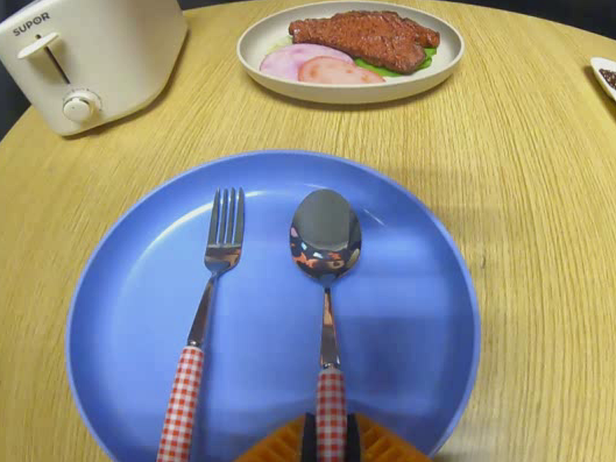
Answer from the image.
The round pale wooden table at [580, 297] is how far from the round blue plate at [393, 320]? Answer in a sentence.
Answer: The estimated distance from the round pale wooden table at [580, 297] to the round blue plate at [393, 320] is 11.8 cm.
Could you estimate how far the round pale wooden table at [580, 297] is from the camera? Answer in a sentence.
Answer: As far as I can tell, the round pale wooden table at [580, 297] is 17.9 cm from the camera.
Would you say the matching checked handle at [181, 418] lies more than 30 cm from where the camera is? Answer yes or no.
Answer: no
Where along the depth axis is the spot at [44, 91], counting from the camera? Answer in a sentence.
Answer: The spot at [44, 91] has a depth from the camera of 25.8 cm.
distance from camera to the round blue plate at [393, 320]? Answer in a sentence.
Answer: The distance from the camera to the round blue plate at [393, 320] comes out to 17.8 cm.
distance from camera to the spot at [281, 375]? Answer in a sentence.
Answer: The depth at the spot at [281, 375] is 17.2 cm.
